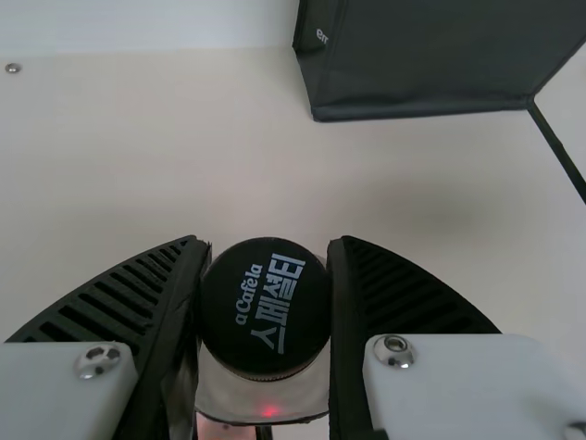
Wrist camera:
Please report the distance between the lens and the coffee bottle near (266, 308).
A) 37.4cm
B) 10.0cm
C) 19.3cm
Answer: B
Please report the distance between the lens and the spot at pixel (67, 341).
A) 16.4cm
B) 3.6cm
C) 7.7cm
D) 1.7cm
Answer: C
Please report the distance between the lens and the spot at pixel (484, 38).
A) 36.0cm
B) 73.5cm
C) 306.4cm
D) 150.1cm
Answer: A
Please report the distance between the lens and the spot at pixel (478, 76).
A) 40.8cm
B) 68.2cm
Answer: A
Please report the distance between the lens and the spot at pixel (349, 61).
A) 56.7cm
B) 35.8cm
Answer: B
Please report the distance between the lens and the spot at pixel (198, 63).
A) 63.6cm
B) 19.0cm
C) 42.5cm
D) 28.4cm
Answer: C
